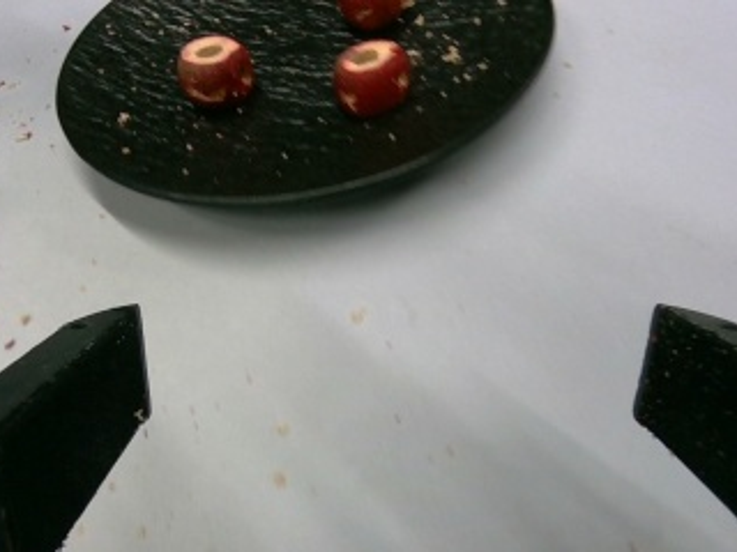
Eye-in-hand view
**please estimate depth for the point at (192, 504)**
0.127 m

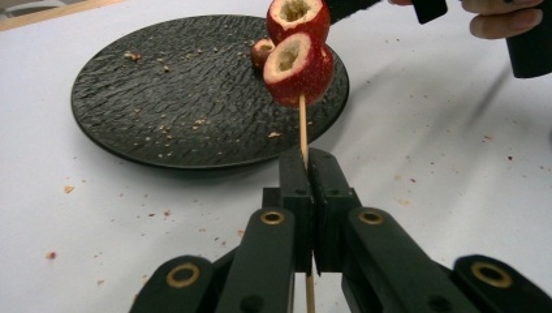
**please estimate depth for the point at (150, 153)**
0.167 m

